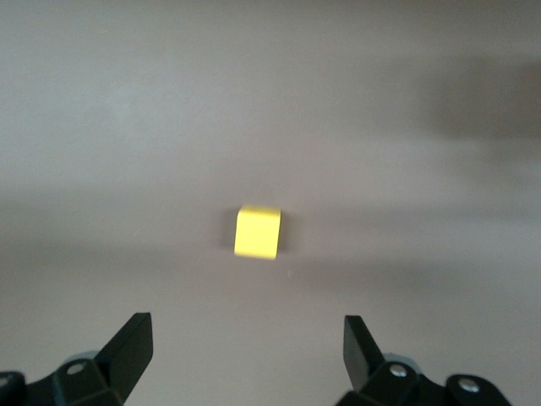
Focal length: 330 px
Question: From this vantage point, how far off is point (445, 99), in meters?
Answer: 0.399

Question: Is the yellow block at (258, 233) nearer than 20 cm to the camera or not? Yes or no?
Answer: no

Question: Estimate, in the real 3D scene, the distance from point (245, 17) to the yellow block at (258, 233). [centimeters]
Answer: 26.0

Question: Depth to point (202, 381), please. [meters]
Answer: 0.470

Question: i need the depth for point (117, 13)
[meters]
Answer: 0.398

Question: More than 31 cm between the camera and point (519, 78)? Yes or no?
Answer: yes

